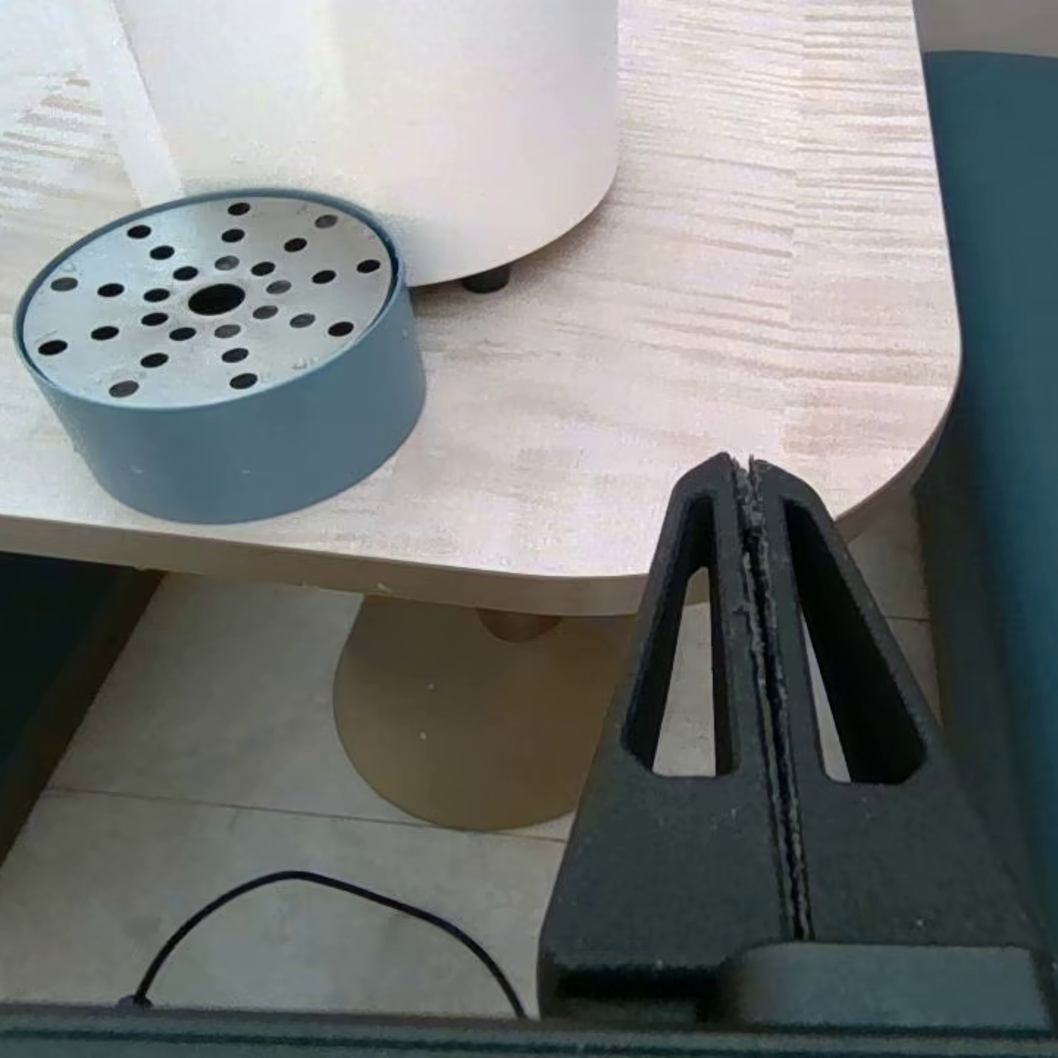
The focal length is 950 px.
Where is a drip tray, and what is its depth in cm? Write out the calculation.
Position in the image: (216, 362)
Edges: (48, 402), (411, 311)
Apparent size = sqrt((411 - 48)^2 + (402 - 311)^2) = 374 px
Physical size: about 11.0 cm
Distance from the camera = focal length * physical size / apparent size = 950 * 11.0 / 374 = 27.9 cm
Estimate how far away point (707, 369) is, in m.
0.354
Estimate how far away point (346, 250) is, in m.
0.322
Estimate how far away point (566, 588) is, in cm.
29.8
